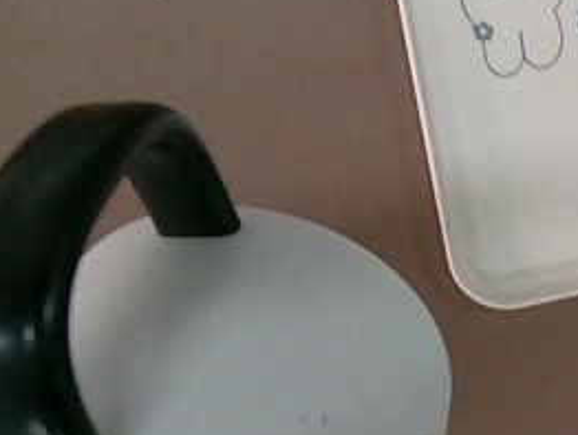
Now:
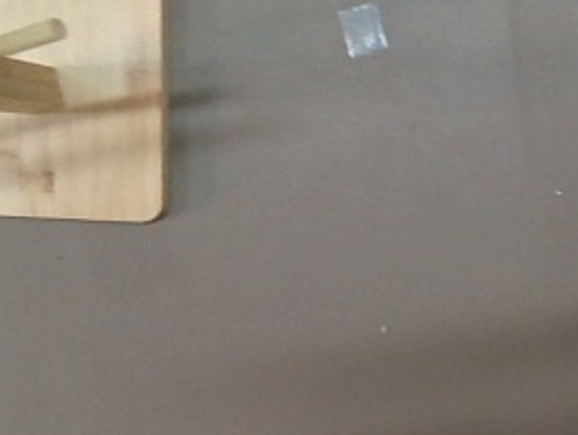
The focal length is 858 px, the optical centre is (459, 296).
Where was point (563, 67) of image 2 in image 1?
out of view
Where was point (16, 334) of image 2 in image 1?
out of view
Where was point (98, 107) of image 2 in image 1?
out of view
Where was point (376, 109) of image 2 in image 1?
out of view
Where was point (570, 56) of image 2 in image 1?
out of view
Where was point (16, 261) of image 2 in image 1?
out of view
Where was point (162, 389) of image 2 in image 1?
out of view
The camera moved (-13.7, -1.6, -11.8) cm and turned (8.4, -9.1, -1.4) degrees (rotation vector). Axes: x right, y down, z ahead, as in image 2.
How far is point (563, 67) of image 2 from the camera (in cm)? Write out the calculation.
Match in image 1: out of view, so can't triangulate
Depth by eye ≈ 54.1 cm
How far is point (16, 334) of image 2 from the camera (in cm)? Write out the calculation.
Match in image 1: out of view, so can't triangulate
Depth by eye ≈ 57.4 cm
